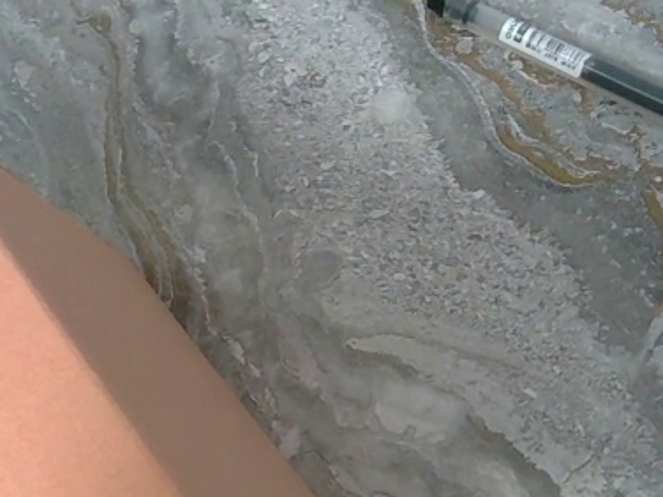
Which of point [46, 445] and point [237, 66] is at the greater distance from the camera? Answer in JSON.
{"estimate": "point [237, 66]"}
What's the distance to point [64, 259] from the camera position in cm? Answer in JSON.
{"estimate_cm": 14}
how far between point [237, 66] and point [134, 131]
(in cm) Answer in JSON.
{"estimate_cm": 4}
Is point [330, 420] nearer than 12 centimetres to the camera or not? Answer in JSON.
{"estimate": false}
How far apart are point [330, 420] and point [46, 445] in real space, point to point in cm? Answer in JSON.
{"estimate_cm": 10}
